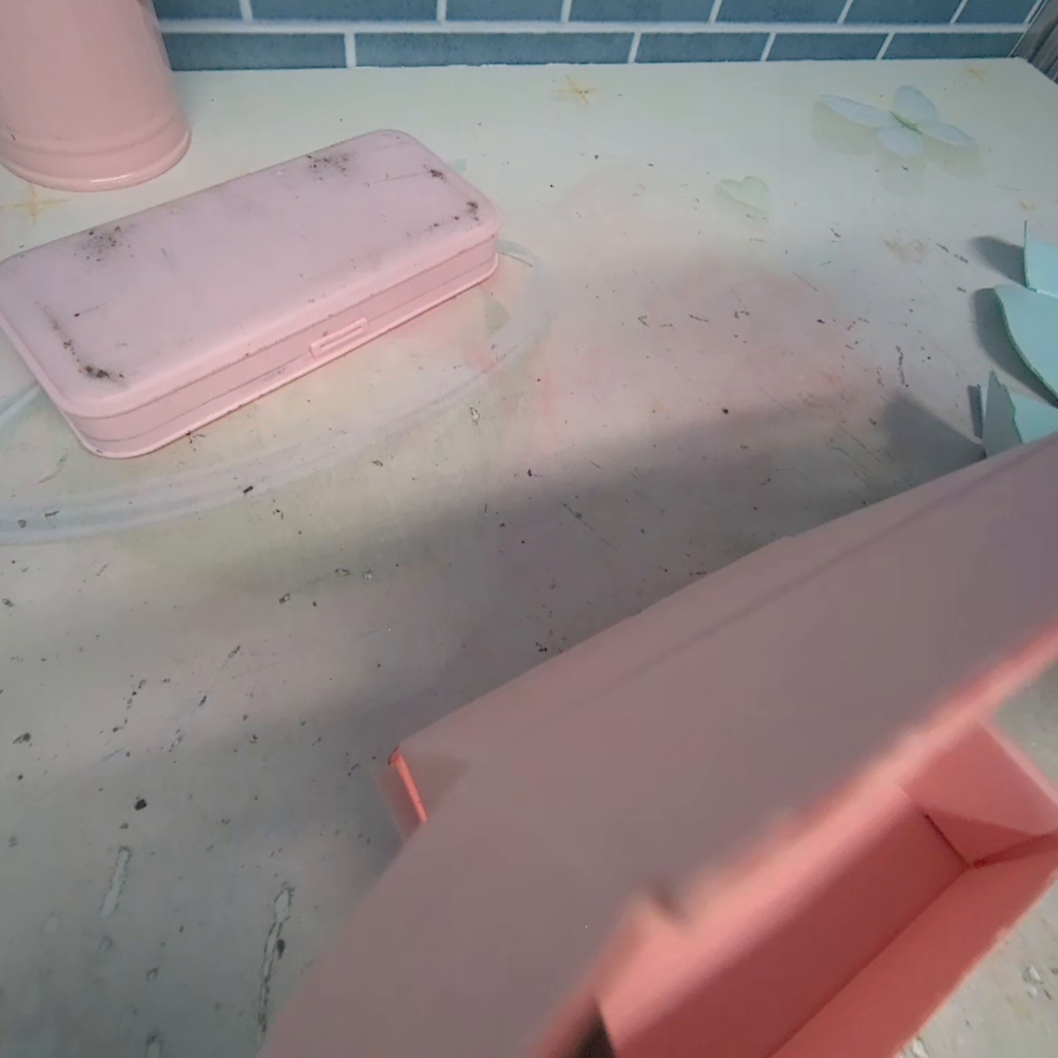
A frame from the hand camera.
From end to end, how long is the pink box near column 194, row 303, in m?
0.199 meters.
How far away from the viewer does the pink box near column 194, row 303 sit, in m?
0.241 meters.
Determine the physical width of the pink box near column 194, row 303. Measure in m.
0.093 meters.
